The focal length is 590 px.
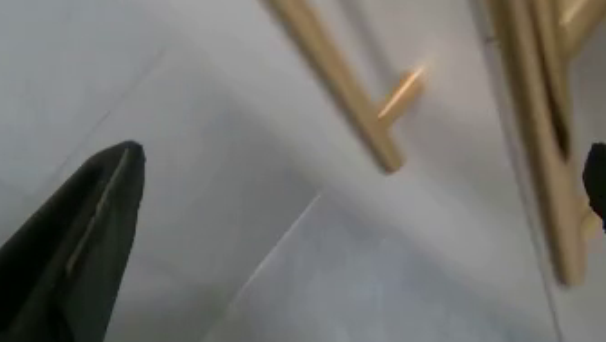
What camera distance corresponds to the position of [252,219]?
0.852 meters

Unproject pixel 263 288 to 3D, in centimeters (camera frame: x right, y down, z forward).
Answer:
(-6.0, 17.9, 90.6)

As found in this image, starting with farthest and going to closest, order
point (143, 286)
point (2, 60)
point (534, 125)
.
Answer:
1. point (143, 286)
2. point (2, 60)
3. point (534, 125)

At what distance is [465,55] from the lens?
0.208 meters

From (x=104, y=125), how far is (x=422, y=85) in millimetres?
464

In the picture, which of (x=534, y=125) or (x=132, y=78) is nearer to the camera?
(x=534, y=125)

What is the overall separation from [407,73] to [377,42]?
18 mm

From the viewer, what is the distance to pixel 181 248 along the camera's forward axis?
0.795m

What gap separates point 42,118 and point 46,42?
79mm

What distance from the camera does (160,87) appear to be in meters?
0.653

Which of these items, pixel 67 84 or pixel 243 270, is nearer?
pixel 67 84

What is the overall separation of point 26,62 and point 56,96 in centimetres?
4.6

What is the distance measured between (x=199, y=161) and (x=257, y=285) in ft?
0.853

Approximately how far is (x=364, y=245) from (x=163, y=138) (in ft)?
1.088

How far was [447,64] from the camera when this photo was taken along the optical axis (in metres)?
0.223

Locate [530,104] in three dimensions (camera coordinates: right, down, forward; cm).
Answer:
(4.9, -1.4, 12.4)

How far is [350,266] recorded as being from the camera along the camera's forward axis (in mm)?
850

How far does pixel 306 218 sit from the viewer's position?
913mm

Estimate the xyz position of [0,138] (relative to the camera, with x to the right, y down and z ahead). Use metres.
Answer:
(-0.288, -0.031, 0.575)

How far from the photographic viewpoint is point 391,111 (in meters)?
0.244

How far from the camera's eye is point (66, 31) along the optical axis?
1.839 feet

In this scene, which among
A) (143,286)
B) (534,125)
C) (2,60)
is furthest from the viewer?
(143,286)
